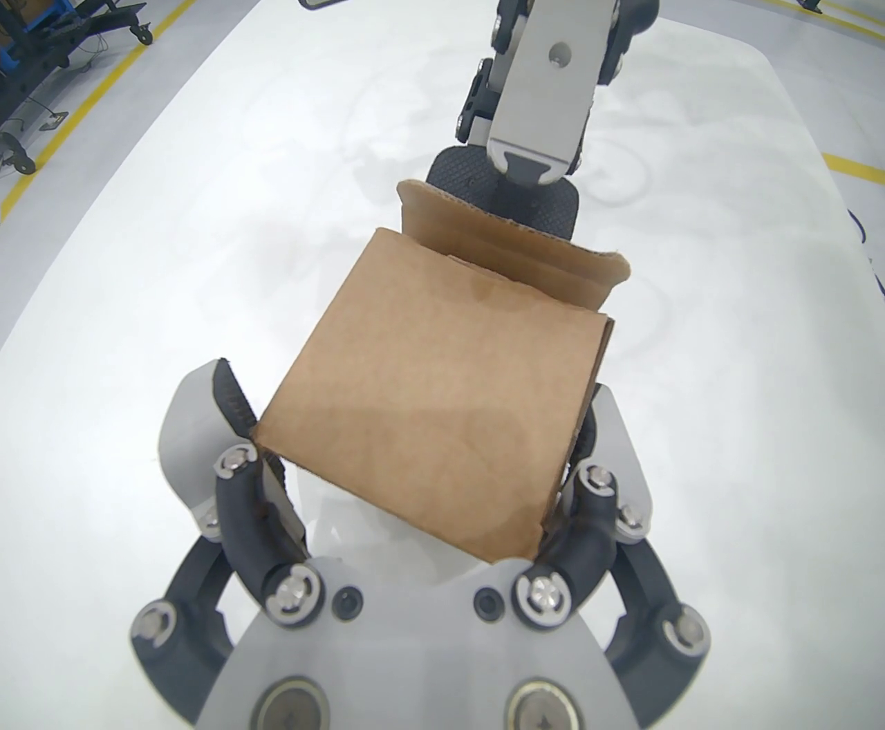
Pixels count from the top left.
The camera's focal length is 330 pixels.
> Tell me if the carton is wider than 180 millimeters.
nope
> Find the distance between the carton and the camera.
88 millimeters
